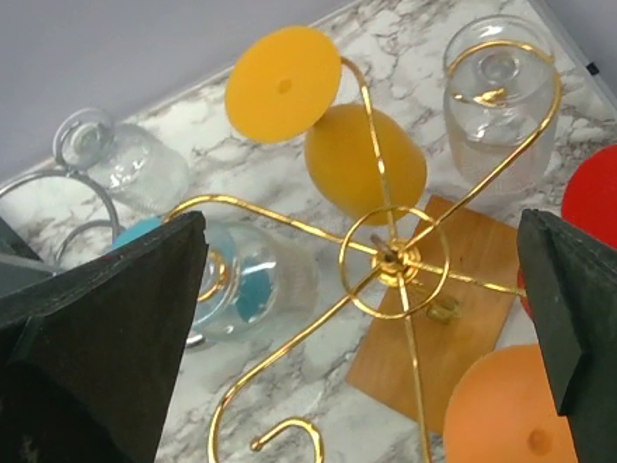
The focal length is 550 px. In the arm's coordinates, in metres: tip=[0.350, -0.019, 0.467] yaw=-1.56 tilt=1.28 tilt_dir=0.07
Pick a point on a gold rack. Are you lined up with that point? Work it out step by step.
Gold rack: pixel (396, 257)
Where the gripper would land if lowered vertically: (474, 342)
Offset right in the picture: about -0.016 m
Offset up in the picture: about 0.019 m
Picture right, in the arm's axes = (cos(yaw), sin(yaw)) = (cos(-1.56), sin(-1.56)) = (0.011, -1.000)
Picture up, in the arm's axes = (-sin(yaw), cos(yaw)) = (1.000, 0.011)
Move = offset right * picture right + offset up * picture up = -0.016 * (0.011, -1.000) + 0.019 * (1.000, 0.011) = (0.019, 0.016) m
New position = tip + move = (0.350, -0.019) + (0.019, 0.016) = (0.369, -0.003) m
Length of the move = sqrt(0.019^2 + 0.016^2) = 0.025 m
Lined up (within 0.02 m)? 0.025 >= 0.02, so no
